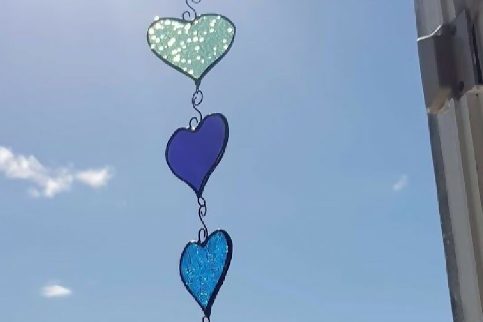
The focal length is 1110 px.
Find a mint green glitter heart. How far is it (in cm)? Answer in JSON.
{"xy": [191, 42], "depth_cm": 73.8}
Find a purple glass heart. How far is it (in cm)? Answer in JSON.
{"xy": [197, 151], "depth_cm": 71.0}
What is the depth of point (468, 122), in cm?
54.2
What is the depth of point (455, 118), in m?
0.550
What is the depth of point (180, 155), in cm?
71.4
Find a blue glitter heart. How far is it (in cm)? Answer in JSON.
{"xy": [206, 268], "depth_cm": 68.4}
